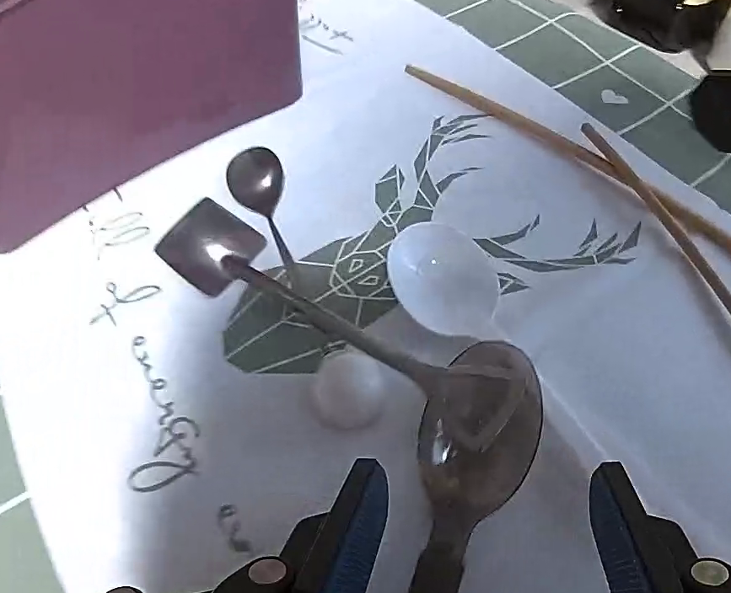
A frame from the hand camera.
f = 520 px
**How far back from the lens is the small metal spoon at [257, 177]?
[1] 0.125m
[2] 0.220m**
[2] 0.220m

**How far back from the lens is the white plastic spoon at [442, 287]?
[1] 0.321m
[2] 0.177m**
[2] 0.177m

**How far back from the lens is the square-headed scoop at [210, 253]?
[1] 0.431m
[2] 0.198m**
[2] 0.198m

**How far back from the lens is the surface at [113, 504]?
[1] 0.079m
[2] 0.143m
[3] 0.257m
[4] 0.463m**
[2] 0.143m

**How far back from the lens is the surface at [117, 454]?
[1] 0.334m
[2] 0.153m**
[2] 0.153m

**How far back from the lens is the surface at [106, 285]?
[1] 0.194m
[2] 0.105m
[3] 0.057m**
[1] 0.194m

